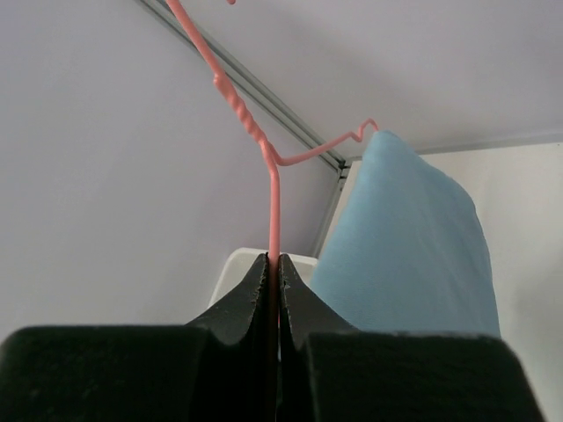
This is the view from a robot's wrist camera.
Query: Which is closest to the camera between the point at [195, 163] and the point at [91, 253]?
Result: the point at [91, 253]
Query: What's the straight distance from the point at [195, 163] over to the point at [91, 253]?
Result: ~24.0 centimeters
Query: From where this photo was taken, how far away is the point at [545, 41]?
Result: I'd say 41.8 centimeters.
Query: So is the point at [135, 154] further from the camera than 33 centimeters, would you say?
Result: yes
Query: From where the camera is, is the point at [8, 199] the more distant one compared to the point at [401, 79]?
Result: no
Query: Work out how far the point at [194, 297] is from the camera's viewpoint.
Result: It's roughly 67.0 centimeters from the lens.
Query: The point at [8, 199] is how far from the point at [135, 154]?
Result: It's about 19.2 centimeters.
